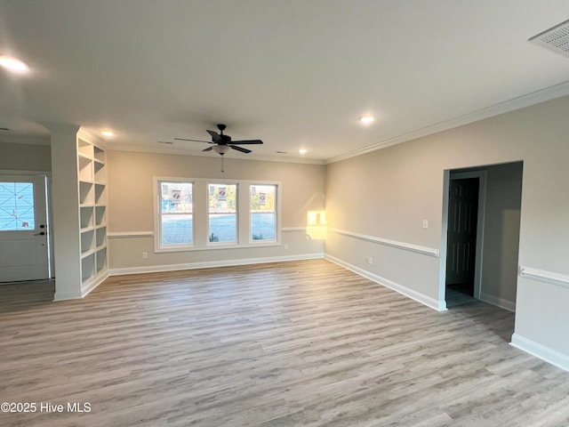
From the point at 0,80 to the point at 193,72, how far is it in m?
1.90

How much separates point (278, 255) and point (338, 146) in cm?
315

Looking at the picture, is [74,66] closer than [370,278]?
Yes

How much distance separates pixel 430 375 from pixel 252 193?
5089 mm

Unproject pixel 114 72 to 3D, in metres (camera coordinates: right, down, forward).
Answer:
(-1.50, -1.24, 2.27)

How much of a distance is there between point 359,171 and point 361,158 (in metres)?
0.27

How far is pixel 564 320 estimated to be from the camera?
2.48m

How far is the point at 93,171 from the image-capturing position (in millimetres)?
4734

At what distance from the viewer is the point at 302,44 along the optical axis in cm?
184

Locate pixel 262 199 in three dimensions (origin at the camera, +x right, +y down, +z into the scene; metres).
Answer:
(-0.56, -0.35, 6.62)

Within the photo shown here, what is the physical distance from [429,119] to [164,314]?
451cm

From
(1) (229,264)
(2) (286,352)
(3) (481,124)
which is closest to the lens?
(2) (286,352)

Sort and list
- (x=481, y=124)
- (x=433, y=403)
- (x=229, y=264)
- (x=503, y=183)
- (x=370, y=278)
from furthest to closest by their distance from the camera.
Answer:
(x=229, y=264), (x=370, y=278), (x=503, y=183), (x=481, y=124), (x=433, y=403)

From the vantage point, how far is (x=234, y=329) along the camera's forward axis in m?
3.17

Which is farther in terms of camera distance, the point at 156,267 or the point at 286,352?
the point at 156,267

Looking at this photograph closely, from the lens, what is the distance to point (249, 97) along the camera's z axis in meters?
2.81

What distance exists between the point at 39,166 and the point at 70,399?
15.9 ft

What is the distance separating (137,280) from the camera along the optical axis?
16.6 ft

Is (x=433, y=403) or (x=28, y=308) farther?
(x=28, y=308)

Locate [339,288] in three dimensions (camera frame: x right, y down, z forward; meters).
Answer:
(0.99, 1.36, 4.67)

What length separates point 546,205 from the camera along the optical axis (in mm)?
2592

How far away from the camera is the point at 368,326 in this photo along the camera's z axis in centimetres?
327

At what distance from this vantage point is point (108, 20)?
160cm
